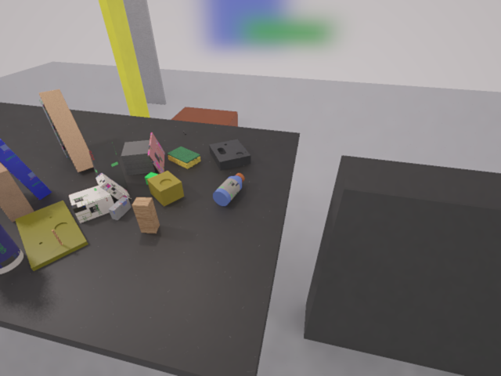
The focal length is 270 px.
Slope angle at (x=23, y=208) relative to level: 90°
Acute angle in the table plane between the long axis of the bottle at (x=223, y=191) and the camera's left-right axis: 63°
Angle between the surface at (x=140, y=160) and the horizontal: 90°
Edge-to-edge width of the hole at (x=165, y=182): 3 centimetres
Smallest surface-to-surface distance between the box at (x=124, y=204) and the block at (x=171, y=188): 7 centimetres
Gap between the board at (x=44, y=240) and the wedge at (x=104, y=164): 10 centimetres
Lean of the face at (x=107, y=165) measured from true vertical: 0°
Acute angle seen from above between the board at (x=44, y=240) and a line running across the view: 47°
